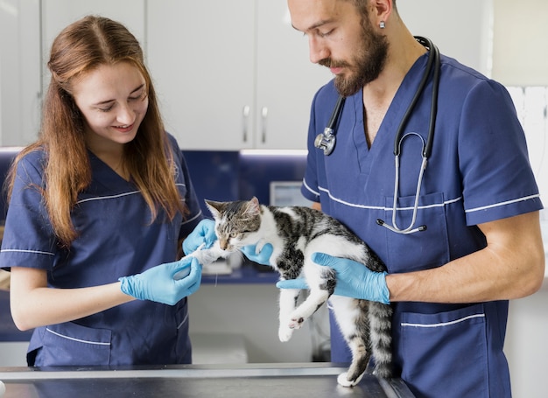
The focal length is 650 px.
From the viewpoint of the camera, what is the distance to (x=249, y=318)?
3.43 meters

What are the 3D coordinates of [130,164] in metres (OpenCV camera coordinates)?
(-0.37, -0.09, 1.68)

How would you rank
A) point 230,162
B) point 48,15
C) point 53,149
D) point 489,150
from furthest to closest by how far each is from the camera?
point 230,162 → point 48,15 → point 53,149 → point 489,150

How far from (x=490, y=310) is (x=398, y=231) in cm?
27

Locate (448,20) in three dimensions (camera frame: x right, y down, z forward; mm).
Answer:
(789, -806, 2932)

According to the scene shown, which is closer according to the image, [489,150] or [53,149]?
[489,150]

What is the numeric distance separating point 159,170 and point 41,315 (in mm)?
466

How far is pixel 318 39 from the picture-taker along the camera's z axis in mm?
1416

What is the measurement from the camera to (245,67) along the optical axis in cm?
294

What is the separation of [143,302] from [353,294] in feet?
1.73

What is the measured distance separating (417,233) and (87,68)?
0.83 meters

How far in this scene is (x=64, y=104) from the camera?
1.57m

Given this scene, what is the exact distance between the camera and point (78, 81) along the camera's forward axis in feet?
4.99

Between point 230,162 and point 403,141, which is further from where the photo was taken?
point 230,162

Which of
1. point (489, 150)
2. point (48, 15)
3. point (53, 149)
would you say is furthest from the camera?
point (48, 15)

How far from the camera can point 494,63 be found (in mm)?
3115

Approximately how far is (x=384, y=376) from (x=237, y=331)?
6.84 ft

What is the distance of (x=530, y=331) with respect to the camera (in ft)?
9.46

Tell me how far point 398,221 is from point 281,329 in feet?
1.20

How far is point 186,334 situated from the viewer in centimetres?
177

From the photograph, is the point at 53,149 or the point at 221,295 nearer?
the point at 53,149

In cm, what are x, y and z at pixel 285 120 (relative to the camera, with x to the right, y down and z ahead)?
(5, -36, 299)

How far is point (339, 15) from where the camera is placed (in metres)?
1.37
